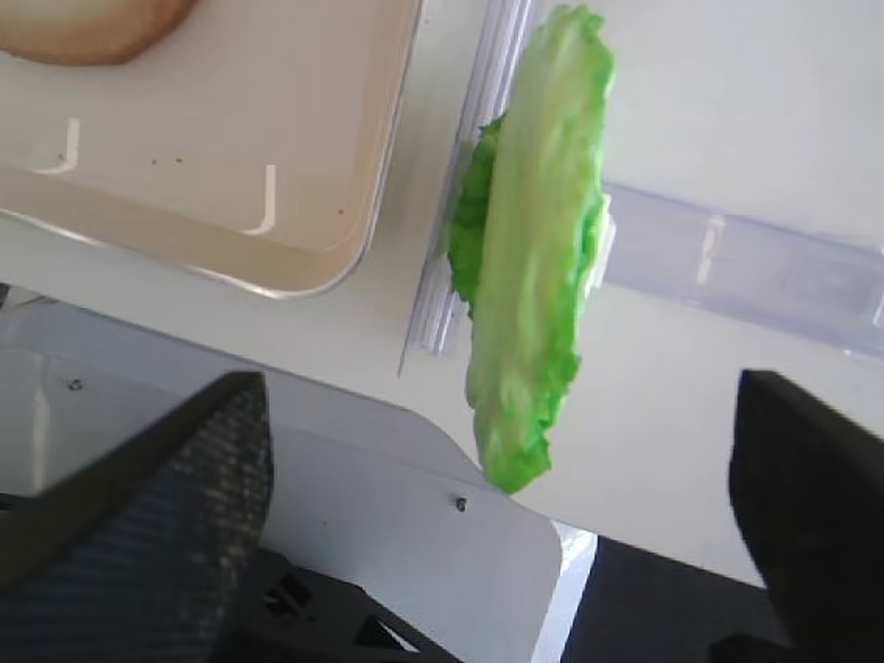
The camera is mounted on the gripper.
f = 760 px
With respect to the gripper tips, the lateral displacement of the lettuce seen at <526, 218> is 6 mm to the right.
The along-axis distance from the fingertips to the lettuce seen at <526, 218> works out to 48 mm.
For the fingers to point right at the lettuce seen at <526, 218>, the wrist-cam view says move up.
